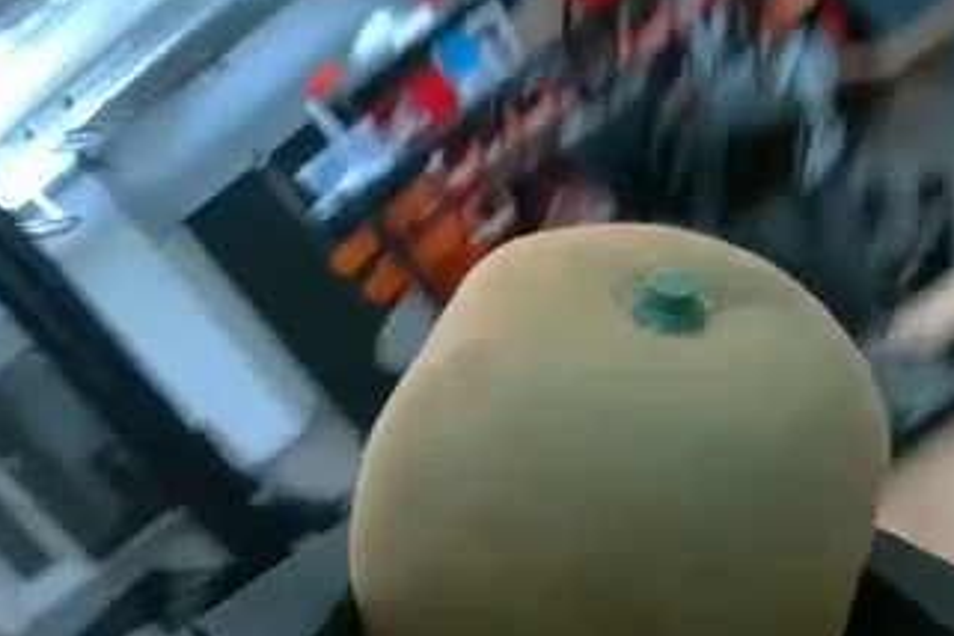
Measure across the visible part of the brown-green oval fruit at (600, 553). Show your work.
Actual span ≈ 4.1 cm
Opposite edges: (361, 474), (838, 633)
Apparent span = √((838 - 361)² + (633 - 474)²) = 503 px
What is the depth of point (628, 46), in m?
2.172
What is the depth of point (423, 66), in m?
2.284
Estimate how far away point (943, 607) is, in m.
0.077
